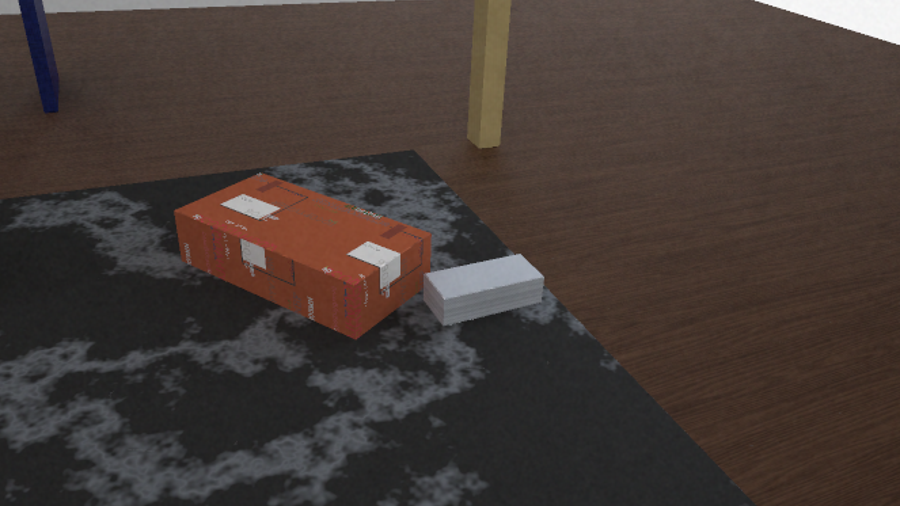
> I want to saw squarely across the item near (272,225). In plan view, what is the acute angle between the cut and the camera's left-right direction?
58°
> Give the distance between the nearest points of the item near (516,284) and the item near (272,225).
9 mm
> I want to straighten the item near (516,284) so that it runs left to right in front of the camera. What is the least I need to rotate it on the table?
25°
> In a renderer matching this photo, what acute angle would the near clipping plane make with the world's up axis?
30°
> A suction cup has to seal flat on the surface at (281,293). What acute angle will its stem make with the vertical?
90°
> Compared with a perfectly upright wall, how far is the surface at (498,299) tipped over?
0°
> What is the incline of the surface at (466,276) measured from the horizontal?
0°
